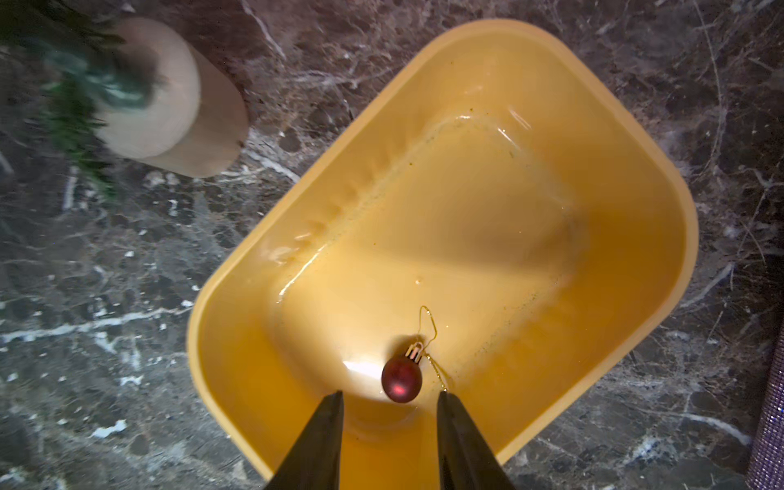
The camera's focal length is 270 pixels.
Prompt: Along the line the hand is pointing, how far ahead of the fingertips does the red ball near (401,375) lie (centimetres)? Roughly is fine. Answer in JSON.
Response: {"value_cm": 6}

